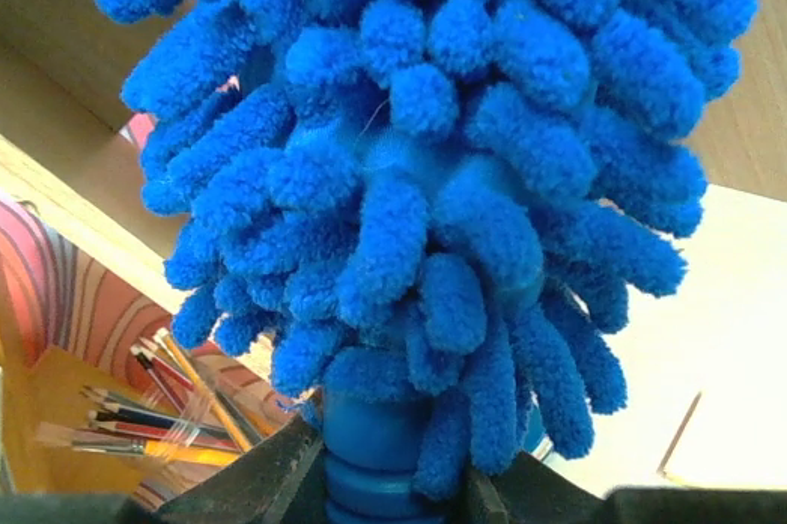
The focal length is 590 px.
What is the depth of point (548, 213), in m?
0.09
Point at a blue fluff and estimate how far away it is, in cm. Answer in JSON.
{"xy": [537, 53], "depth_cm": 7.8}
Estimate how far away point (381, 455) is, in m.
0.10
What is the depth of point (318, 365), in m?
0.10
